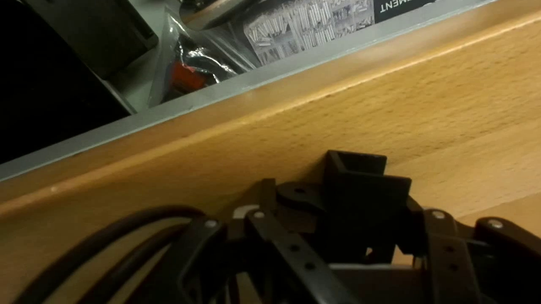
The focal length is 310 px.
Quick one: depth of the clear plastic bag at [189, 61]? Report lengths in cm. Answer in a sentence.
Measured from the camera, the clear plastic bag at [189, 61] is 24.1 centimetres away.
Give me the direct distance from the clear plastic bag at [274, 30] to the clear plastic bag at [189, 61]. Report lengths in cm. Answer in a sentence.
distance from the clear plastic bag at [274, 30] to the clear plastic bag at [189, 61] is roughly 7.1 centimetres
